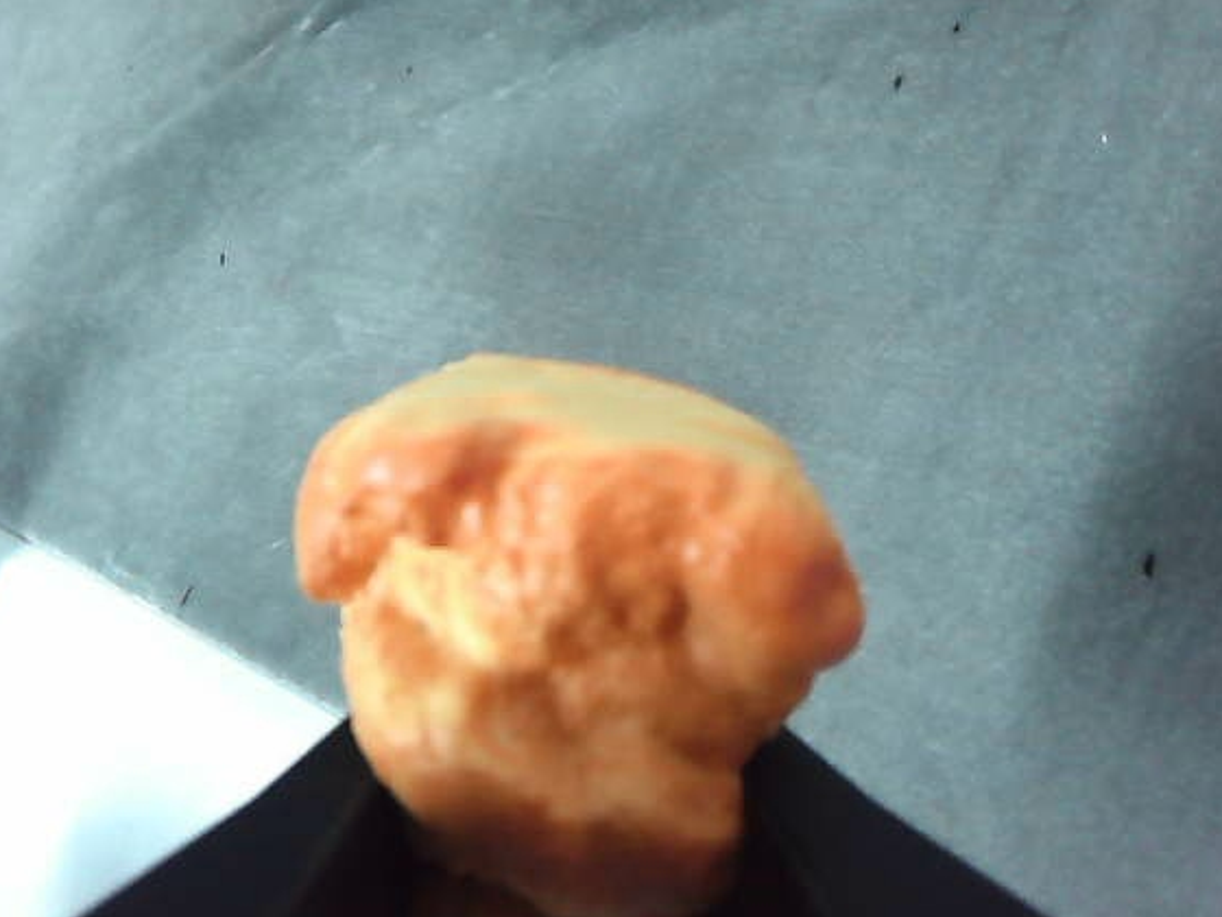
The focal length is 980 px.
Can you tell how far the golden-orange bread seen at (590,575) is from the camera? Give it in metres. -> 0.077
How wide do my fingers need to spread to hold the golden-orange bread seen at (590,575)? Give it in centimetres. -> 4.5
